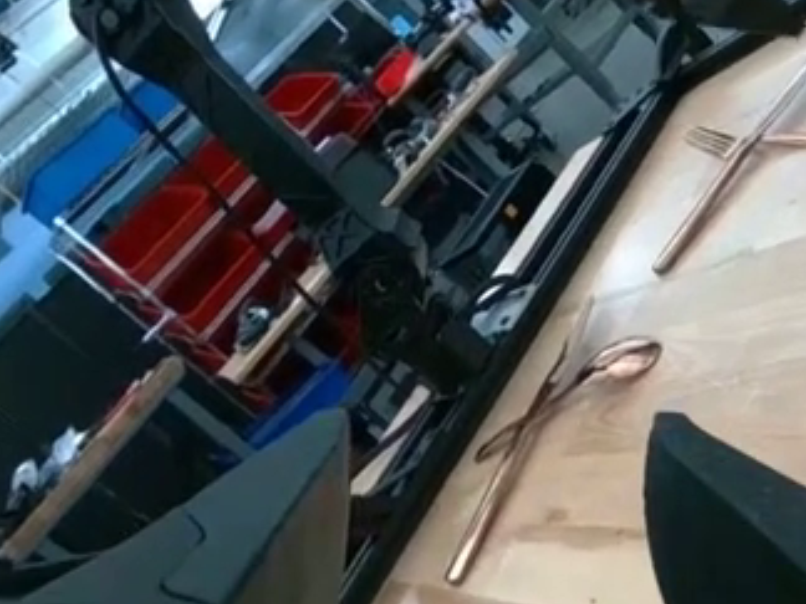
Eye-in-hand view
[INFO] the spoon at (625, 359) separation from fingertips: 40 centimeters
